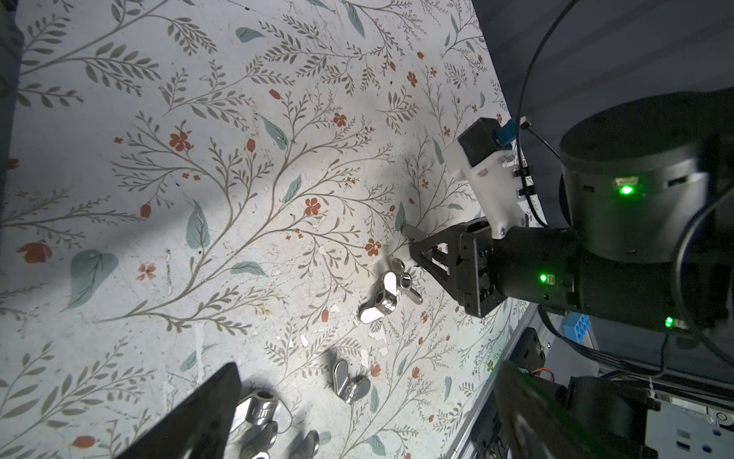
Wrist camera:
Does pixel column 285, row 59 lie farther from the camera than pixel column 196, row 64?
Yes
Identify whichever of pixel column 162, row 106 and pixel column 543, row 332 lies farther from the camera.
Pixel column 543, row 332
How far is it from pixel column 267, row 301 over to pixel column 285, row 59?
Around 20.2 centimetres
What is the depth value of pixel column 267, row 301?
Around 21.0 centimetres
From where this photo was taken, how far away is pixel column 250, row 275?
Around 20.5 centimetres
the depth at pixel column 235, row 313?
Around 19.7 centimetres
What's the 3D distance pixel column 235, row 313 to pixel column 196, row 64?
Around 17.9 centimetres
